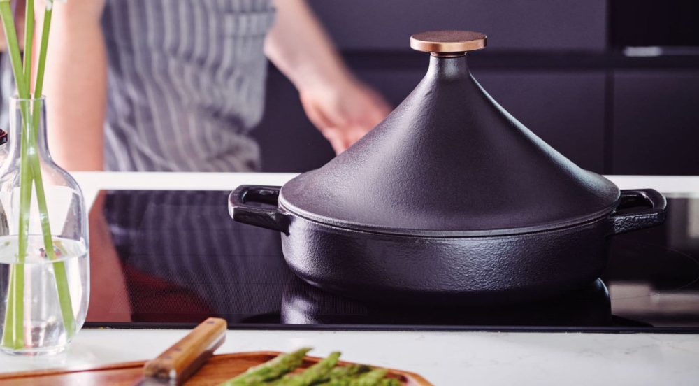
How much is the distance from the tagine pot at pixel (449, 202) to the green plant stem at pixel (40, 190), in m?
about 0.330 m
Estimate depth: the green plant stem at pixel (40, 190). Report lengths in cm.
about 114.0 cm
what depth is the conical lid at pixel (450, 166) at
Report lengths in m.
about 1.240 m
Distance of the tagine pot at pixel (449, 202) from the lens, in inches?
about 47.9 in
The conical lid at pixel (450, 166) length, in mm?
about 278 mm
